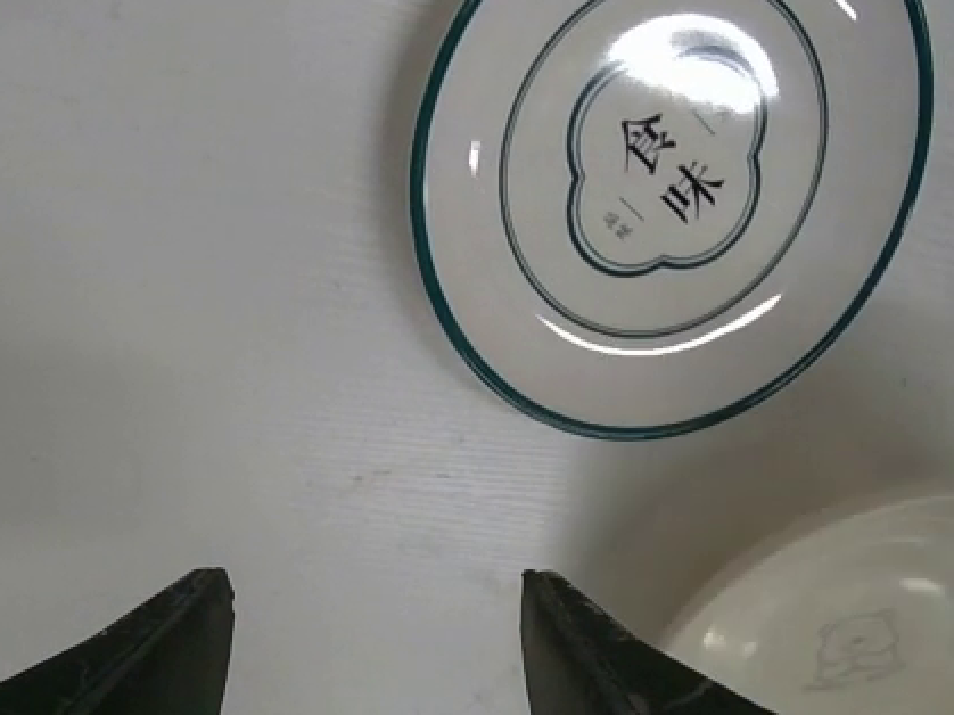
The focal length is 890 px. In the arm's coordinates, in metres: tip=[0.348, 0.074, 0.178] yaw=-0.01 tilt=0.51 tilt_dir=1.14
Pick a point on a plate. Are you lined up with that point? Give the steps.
Plate: at (675, 135)
Going straight down, the gripper lands at: (279, 342)
Gap right in the picture ≈ 0.132 m
Gap up in the picture ≈ 0.061 m
Picture right, in the arm's axes = (cos(yaw), sin(yaw)) = (cos(-0.01), sin(-0.01)) = (1.000, -0.010)
Picture up, in the arm's axes = (-sin(yaw), cos(yaw)) = (0.010, 1.000)
Move = gap right × picture right + gap up × picture up = 0.132 × (1.000, -0.010) + 0.061 × (0.010, 1.000) = (0.133, 0.060) m
Target = tip + move = (0.348, 0.074) + (0.133, 0.060) = (0.481, 0.134) m
Length of the move = √(0.133² + 0.060²) = 0.146 m
Lined up (within 0.02 m)? 0.146 ≥ 0.02, so no
